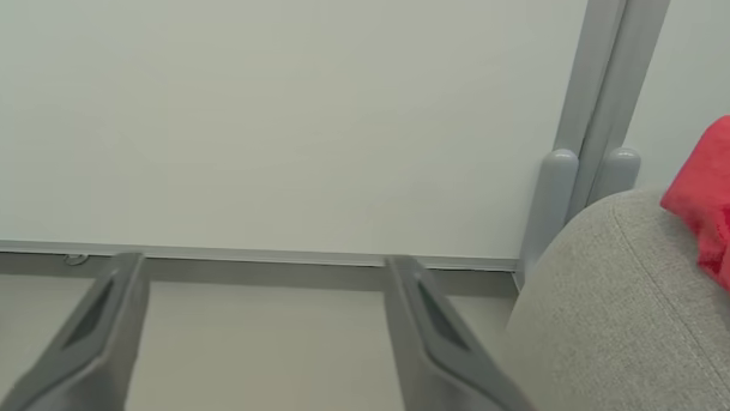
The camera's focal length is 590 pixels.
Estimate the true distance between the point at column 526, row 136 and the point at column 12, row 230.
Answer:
69cm
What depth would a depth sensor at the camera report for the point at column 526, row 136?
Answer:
About 72cm.
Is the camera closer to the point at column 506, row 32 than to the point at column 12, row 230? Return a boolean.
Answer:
True
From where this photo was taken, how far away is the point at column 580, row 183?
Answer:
It's 75cm away.
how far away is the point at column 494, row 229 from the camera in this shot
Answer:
78cm, roughly.
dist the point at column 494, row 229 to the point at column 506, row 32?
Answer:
Roughly 25cm in a straight line.
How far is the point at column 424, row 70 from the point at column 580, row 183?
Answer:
~23cm
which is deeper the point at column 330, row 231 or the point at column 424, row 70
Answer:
The point at column 330, row 231 is the farther one.
